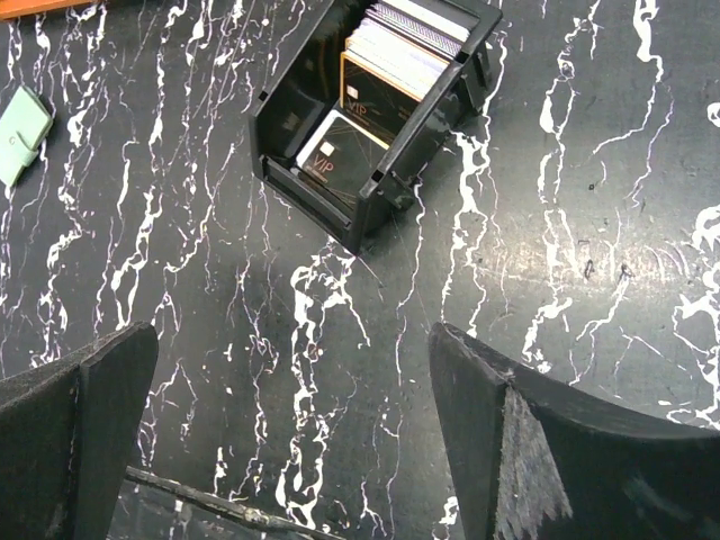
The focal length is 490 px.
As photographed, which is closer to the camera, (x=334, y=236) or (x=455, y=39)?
(x=455, y=39)

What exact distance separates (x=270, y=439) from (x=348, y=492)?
7.9cm

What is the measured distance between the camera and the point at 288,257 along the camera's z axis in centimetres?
42.6

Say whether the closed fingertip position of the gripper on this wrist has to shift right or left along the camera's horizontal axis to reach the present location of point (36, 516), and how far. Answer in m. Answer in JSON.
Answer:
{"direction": "left", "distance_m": 0.034}

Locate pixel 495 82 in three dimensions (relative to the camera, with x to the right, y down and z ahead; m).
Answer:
(0.102, -0.142, 0.381)

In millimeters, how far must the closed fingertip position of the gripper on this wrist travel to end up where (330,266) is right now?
266

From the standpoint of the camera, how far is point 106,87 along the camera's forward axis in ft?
1.714

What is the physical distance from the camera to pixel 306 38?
34.9cm

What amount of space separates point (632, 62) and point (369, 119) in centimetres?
18.7

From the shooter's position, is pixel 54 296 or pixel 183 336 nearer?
pixel 183 336

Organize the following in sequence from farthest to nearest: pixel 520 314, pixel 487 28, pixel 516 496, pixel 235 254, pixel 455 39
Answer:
pixel 235 254, pixel 520 314, pixel 455 39, pixel 487 28, pixel 516 496

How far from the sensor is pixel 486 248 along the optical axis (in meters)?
0.372

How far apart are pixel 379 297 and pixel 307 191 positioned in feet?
0.333

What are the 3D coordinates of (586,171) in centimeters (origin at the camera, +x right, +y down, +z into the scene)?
(15.6, -6.9, 35.4)

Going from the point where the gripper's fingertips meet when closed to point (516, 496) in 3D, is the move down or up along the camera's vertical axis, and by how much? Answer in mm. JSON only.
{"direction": "down", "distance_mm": 21}

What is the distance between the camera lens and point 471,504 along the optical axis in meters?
0.114

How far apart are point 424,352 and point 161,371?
0.852 feet

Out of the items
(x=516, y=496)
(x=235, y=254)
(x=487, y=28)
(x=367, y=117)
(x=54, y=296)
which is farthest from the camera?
(x=54, y=296)

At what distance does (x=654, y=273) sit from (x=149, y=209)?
1.444 ft

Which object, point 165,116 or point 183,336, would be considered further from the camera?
point 165,116

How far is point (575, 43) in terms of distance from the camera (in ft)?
1.196

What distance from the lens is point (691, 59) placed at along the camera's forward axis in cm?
34.0

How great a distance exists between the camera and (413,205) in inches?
15.46

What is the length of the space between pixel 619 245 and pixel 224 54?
15.19 inches

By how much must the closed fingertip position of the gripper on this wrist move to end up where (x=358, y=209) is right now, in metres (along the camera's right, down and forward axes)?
(0.020, -0.060, 0.187)

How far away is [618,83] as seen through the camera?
0.353 m

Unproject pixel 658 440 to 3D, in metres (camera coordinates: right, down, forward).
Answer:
(0.031, 0.018, 0.054)
